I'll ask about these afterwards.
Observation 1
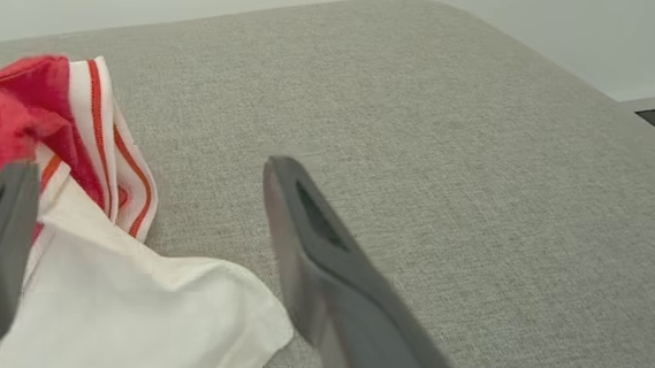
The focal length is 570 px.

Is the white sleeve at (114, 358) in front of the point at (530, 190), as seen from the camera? Yes
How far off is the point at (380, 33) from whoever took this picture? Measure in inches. 18.2 inches
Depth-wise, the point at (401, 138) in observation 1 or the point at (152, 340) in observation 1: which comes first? The point at (152, 340) in observation 1
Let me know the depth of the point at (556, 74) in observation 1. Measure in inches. 17.5 inches
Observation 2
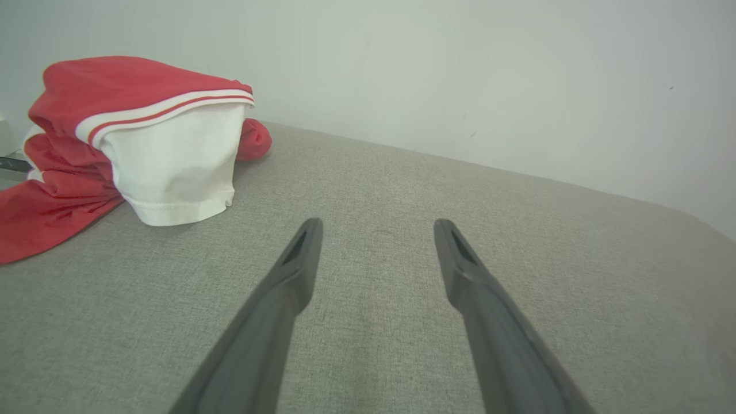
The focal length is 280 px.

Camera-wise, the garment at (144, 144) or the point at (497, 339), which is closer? The point at (497, 339)
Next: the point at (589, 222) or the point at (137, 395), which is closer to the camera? The point at (137, 395)
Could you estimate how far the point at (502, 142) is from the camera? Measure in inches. 25.4 inches
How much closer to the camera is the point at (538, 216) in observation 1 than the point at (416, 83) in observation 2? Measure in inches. 11.1 inches
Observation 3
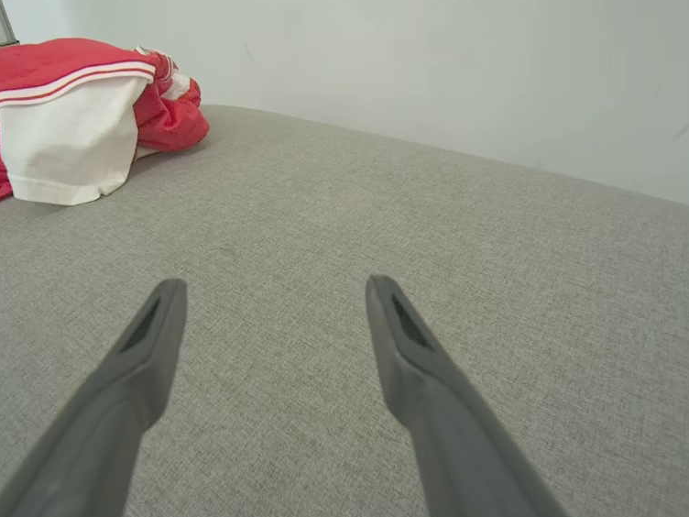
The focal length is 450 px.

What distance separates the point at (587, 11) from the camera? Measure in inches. 19.0 inches
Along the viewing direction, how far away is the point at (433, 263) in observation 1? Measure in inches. 10.3 inches
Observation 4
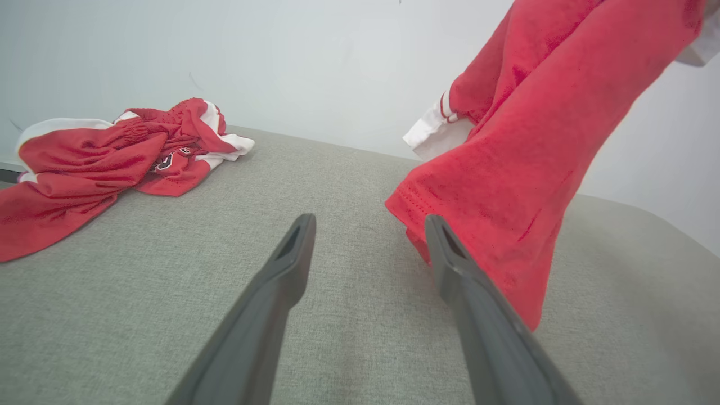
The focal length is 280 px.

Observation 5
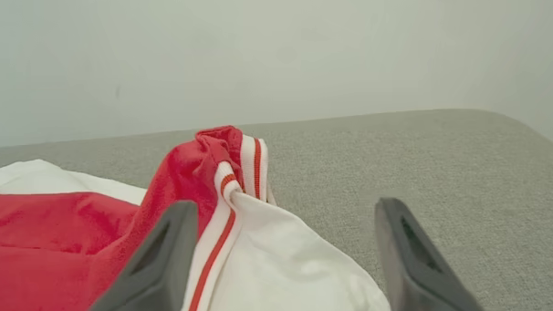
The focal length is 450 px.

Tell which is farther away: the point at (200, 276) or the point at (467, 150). The point at (467, 150)
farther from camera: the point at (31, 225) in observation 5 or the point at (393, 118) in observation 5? The point at (393, 118) in observation 5
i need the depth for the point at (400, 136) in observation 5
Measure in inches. 17.9 inches
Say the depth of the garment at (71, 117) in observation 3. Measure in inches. 12.9 inches
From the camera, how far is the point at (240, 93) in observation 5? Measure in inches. 27.2 inches
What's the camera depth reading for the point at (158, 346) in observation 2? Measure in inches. 6.4 inches
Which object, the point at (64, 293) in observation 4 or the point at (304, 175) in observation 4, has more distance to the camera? The point at (304, 175) in observation 4
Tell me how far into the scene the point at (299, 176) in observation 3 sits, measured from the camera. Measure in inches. 14.0 inches
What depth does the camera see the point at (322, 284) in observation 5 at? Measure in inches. 8.8 inches
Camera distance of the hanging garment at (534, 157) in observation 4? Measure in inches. 5.8 inches
